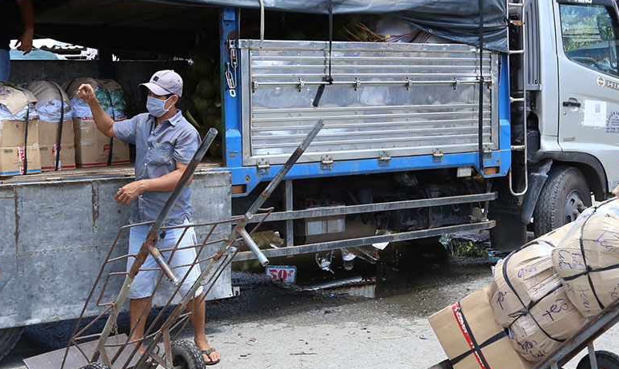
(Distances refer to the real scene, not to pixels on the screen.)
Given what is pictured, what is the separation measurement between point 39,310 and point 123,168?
1.17 metres

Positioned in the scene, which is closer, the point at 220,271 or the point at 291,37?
the point at 220,271

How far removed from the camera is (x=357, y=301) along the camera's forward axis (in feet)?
22.5

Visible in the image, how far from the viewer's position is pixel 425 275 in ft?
25.6

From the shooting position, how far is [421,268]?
8.10 m

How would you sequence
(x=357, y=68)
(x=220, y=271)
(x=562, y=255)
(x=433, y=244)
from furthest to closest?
(x=433, y=244) > (x=357, y=68) > (x=220, y=271) > (x=562, y=255)

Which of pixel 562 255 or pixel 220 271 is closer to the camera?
pixel 562 255

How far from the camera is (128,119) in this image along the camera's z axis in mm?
5760

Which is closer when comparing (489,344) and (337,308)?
(489,344)

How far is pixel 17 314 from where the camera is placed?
16.7 feet

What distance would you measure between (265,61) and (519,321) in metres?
2.75

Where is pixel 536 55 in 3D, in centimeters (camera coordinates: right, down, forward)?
(200, -114, 721)

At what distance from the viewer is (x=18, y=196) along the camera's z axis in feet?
16.5

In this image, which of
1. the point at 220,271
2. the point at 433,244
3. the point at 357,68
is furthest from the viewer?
the point at 433,244

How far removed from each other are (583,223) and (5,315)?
336 cm

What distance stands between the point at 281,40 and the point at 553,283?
2.93 meters

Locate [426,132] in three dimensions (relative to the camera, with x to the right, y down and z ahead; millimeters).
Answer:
(928, -414, 6540)

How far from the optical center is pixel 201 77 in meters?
6.69

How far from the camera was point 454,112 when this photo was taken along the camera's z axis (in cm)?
667

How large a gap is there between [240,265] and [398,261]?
5.25 feet

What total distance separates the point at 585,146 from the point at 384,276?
2.23 meters

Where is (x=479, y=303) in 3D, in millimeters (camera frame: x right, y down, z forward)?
(852, 595, 4150)

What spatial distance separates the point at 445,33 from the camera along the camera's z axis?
259 inches
